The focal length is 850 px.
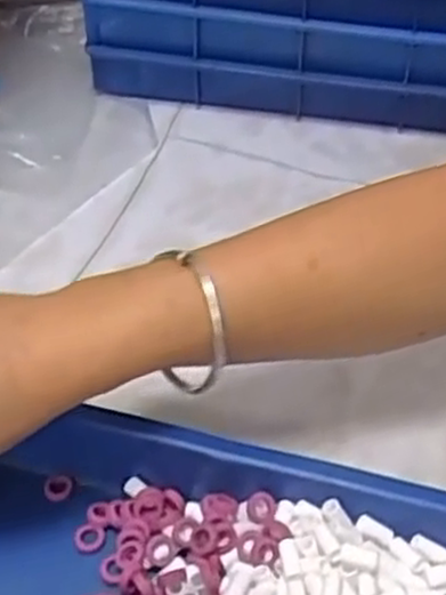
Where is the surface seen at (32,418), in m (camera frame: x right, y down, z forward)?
(-0.073, 0.046, 0.344)

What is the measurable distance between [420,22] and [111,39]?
23.4 cm

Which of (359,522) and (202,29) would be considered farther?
(202,29)

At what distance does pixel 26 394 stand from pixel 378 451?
190mm

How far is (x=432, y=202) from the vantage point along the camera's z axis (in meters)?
0.380

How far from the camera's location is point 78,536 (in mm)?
398

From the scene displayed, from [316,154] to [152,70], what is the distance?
0.481 feet

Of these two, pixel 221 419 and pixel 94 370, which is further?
pixel 221 419

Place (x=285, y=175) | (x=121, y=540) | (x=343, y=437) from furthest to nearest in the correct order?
(x=285, y=175) → (x=343, y=437) → (x=121, y=540)

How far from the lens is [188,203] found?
1.912ft

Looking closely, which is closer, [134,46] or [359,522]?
[359,522]

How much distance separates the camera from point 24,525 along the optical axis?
1.330 feet

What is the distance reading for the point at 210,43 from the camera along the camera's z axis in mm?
630

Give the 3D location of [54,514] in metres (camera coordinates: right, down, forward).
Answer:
(-0.076, 0.098, 0.408)

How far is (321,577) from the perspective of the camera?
1.149 feet

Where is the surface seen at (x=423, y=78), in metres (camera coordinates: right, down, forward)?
(0.150, -0.163, 0.614)

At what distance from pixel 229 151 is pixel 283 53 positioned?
0.276 ft

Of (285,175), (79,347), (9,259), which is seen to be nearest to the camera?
(79,347)

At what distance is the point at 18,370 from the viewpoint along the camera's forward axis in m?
0.338

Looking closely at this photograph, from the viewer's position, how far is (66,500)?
0.411 m

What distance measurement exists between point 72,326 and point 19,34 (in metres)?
0.454

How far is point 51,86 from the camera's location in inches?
26.63

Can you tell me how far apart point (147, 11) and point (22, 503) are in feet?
1.217
